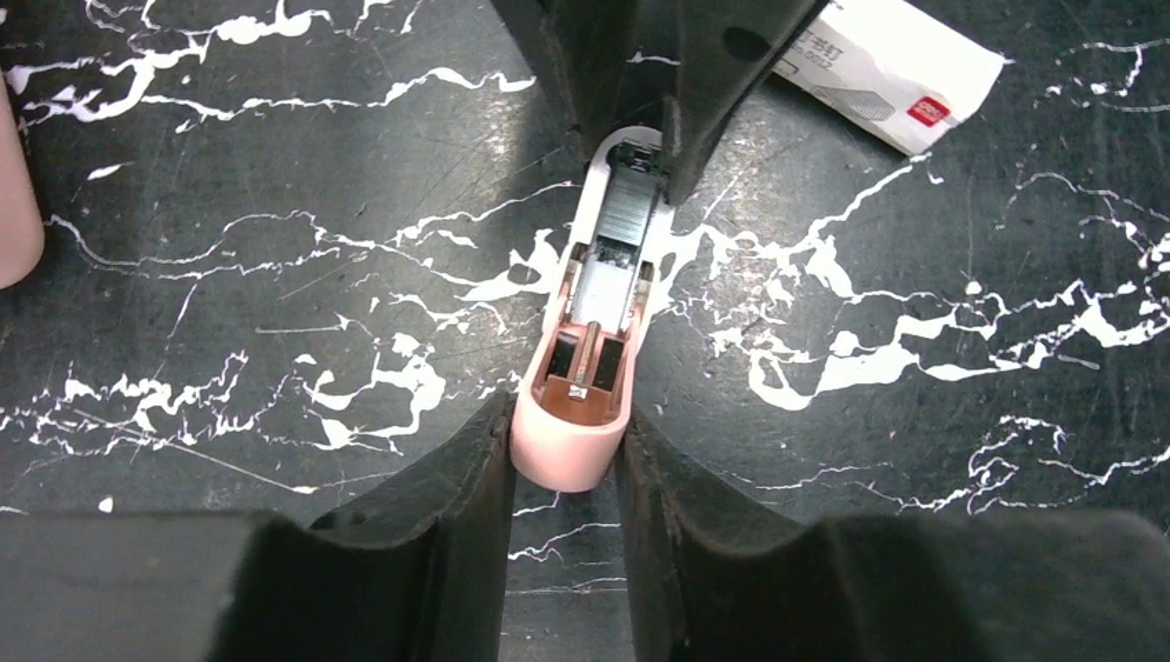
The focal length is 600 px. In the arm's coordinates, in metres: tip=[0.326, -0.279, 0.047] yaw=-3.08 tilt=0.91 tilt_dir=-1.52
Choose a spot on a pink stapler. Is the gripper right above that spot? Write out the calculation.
Pink stapler: at (570, 419)
Spot straight below the gripper: (564, 407)
Offset right in the picture ≈ 0.001 m
Offset up in the picture ≈ 0.000 m
Picture right, in the arm's axes = (cos(yaw), sin(yaw)) = (cos(-3.08), sin(-3.08)) = (-0.998, -0.062)
Picture up, in the arm's axes = (-sin(yaw), cos(yaw)) = (0.062, -0.998)
Move = offset right × picture right + offset up × picture up = 0.001 × (-0.998, -0.062) + 0.000 × (0.062, -0.998) = (-0.001, 0.000) m
Target = tip + move = (0.326, -0.279) + (-0.001, 0.000) = (0.325, -0.279) m
Length of the move = √((-0.001)² + 0.000²) = 0.001 m
Lined up (within 0.02 m)? 0.001 < 0.02, so yes
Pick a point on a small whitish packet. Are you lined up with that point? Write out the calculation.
Small whitish packet: at (879, 61)
Spot straight below the gripper: (564, 407)
Offset right in the picture ≈ 0.083 m
Offset up in the picture ≈ 0.090 m
Picture right, in the arm's axes = (cos(yaw), sin(yaw)) = (cos(-3.08), sin(-3.08)) = (-0.998, -0.062)
Picture up, in the arm's axes = (-sin(yaw), cos(yaw)) = (0.062, -0.998)
Move = offset right × picture right + offset up × picture up = 0.083 × (-0.998, -0.062) + 0.090 × (0.062, -0.998) = (-0.077, -0.095) m
Target = tip + move = (0.326, -0.279) + (-0.077, -0.095) = (0.249, -0.374) m
Length of the move = √((-0.077)² + (-0.095)²) = 0.122 m
Lined up (within 0.02 m)? 0.122 ≥ 0.02, so no
